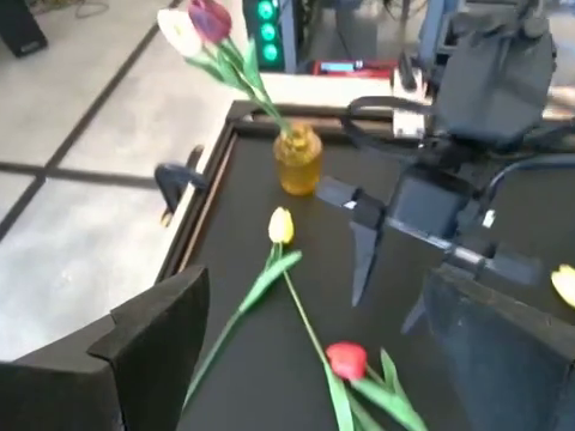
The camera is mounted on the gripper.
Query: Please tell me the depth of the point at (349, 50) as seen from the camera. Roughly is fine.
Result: 221cm
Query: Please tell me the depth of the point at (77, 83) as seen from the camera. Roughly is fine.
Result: 247cm
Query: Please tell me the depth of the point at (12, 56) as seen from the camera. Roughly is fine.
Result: 275cm
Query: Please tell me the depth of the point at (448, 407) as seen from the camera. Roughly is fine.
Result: 41cm
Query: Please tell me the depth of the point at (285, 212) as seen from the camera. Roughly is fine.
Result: 55cm
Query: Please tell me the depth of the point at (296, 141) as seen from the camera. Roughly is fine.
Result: 55cm
